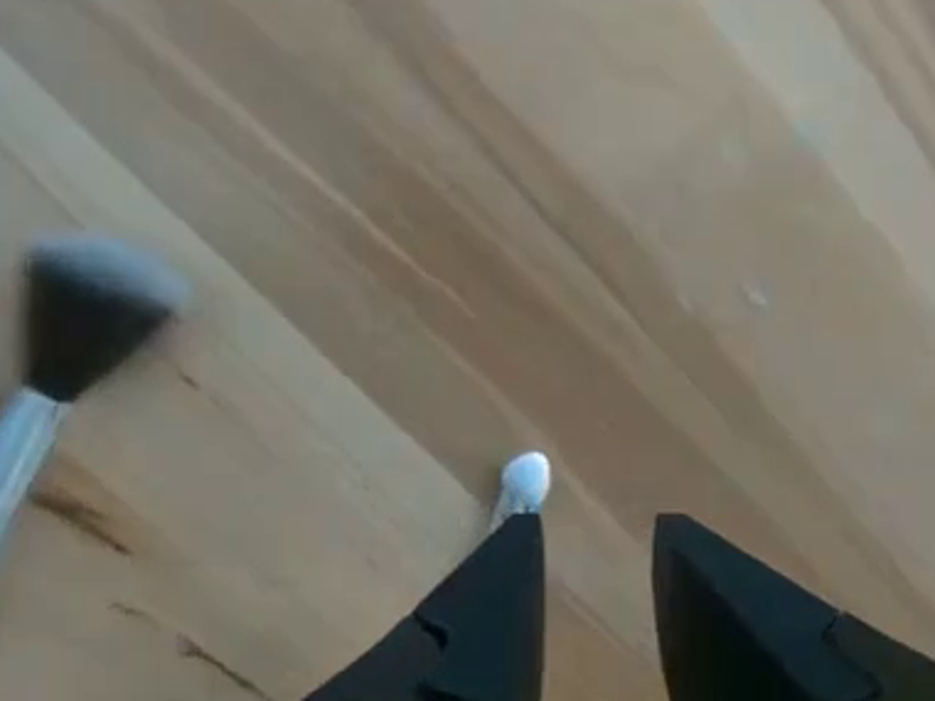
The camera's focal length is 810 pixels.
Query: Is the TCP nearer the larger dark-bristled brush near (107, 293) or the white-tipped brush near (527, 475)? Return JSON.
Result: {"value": "white-tipped brush"}
